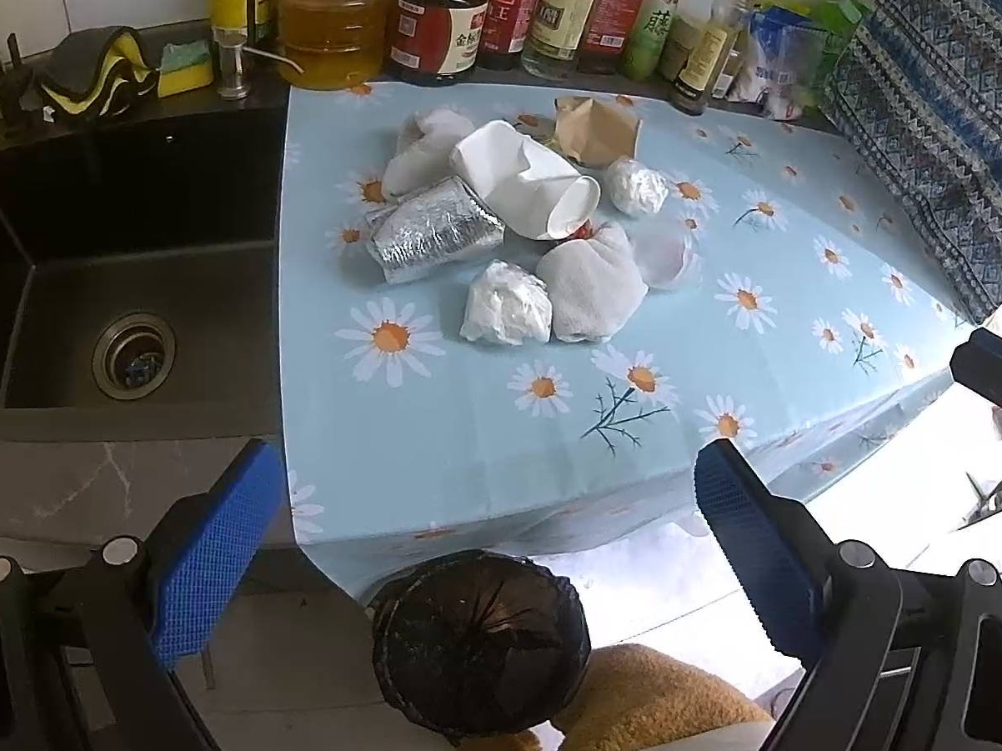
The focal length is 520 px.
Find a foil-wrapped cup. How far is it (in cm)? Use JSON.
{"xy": [429, 237], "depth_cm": 32.1}
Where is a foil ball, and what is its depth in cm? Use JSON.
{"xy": [636, 186], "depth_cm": 41.6}
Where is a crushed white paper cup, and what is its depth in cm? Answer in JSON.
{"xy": [527, 186], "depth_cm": 33.0}
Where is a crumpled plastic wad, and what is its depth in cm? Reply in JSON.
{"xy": [503, 303], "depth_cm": 32.0}
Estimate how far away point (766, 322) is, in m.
0.410
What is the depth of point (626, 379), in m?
0.348
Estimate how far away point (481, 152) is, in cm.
33.7
